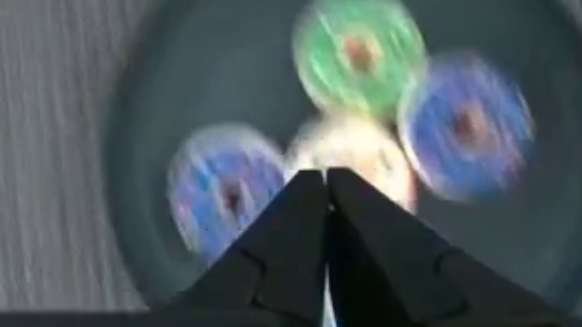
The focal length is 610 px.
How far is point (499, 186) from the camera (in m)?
0.238
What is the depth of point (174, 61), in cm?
25.7
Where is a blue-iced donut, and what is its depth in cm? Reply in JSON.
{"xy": [463, 114], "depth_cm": 24.0}
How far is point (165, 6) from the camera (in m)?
0.266
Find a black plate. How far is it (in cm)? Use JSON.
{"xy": [206, 76], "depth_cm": 25.0}
